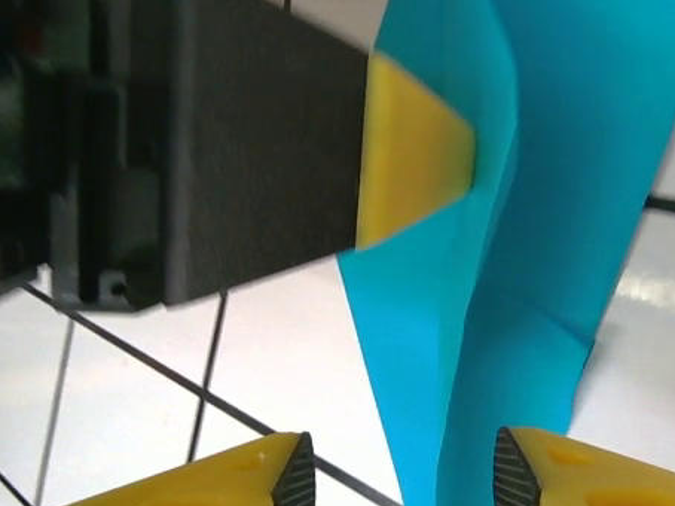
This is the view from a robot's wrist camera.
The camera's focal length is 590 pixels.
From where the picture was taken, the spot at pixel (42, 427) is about 30.0 cm away.
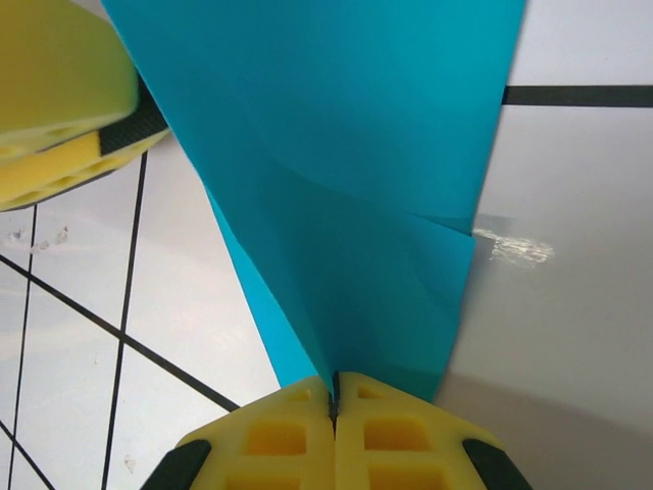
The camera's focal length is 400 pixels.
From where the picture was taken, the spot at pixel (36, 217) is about 21.9 cm away.
